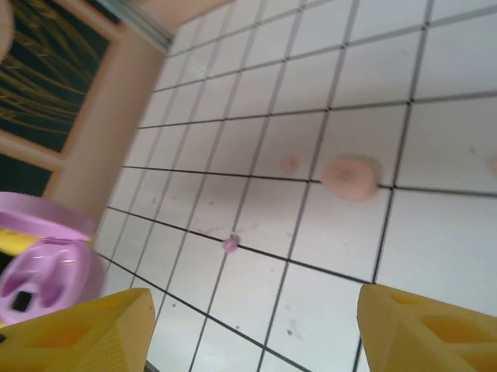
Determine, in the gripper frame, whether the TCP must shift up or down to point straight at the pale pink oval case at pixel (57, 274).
Move the gripper down.
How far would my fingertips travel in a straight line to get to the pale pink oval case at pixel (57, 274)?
That's about 9.9 centimetres.
